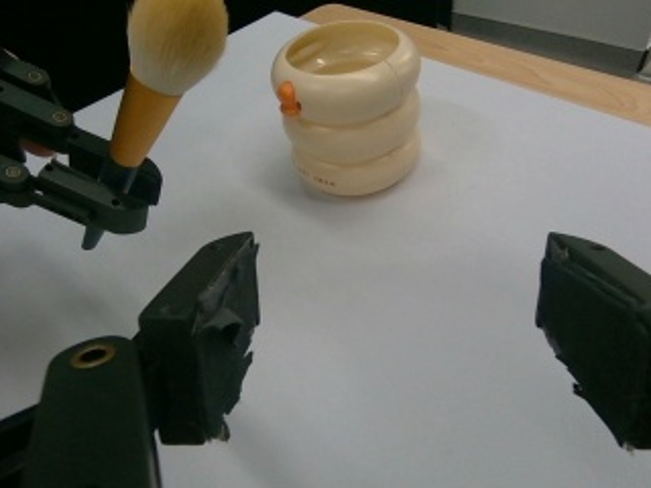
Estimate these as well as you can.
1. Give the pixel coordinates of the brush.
155,78
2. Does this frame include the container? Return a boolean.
True
